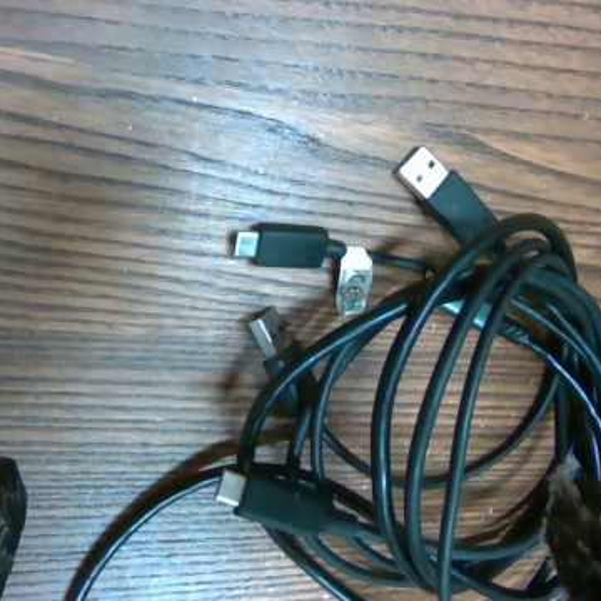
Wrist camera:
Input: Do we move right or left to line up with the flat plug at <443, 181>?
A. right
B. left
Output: A
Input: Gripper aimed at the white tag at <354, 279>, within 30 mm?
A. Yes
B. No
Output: A
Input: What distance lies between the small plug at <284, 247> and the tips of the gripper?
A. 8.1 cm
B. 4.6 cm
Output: A
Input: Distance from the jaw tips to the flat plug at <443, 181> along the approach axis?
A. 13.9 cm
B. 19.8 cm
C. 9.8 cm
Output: C
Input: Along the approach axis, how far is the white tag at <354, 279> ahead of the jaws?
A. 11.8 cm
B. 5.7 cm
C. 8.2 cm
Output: C
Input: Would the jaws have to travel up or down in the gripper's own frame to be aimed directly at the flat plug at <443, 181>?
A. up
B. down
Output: A
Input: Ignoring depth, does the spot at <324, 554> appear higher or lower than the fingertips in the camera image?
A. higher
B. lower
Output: B
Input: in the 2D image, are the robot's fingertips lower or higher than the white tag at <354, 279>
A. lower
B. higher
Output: A
